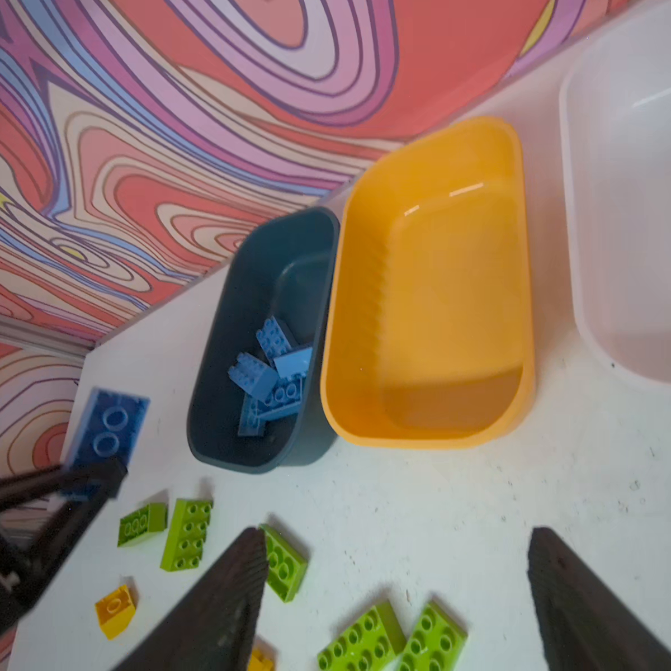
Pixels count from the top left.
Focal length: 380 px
[INFO] sideways move to the lime green lego at (191, 515): Left 21.0 cm.
[INFO] sideways move to the yellow container at (430, 376): Right 3.6 cm.
[INFO] sideways move to the blue lego at (251, 373): Left 14.1 cm.
[INFO] forward gap from the fingertips along the gripper's pointing direction to the lime green lego at (191, 515): 21.8 cm.
[INFO] the yellow container at (430, 376) forward separation from fingertips along the gripper's pointing direction: 21.0 cm.
